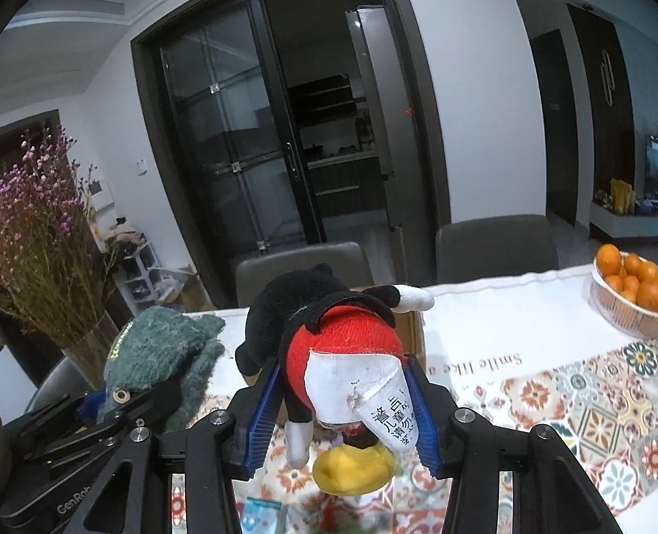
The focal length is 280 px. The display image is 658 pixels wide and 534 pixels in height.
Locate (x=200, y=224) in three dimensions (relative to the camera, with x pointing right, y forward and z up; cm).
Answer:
(-84.0, 170.8, 28.9)

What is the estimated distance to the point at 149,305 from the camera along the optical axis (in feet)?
5.505

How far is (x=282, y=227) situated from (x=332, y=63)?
95.31 inches

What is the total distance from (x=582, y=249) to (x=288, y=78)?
3.569 metres

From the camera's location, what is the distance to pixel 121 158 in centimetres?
140.8

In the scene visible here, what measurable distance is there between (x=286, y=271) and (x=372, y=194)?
2747 mm

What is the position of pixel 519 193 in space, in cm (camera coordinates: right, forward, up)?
(99.3, 121.7, 40.7)

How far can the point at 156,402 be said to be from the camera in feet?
0.408

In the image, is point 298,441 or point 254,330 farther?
point 254,330

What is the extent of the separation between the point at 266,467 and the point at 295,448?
31.9 cm

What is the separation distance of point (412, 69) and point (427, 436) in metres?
1.465

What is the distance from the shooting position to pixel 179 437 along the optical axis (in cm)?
6.8

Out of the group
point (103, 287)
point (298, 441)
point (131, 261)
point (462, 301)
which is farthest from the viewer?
point (131, 261)

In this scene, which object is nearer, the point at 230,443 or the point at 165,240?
the point at 230,443

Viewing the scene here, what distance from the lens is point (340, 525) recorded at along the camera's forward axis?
0.237 m

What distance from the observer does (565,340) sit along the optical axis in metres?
0.378

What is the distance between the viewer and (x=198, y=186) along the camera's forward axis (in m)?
1.592

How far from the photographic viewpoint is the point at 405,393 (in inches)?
3.29

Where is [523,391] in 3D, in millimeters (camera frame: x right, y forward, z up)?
(301, 332, -187)

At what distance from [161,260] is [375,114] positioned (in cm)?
165.4

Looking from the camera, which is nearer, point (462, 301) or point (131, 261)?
point (462, 301)

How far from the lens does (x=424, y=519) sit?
8.63 inches

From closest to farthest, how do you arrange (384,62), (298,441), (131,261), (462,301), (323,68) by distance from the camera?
(298,441)
(462,301)
(384,62)
(131,261)
(323,68)
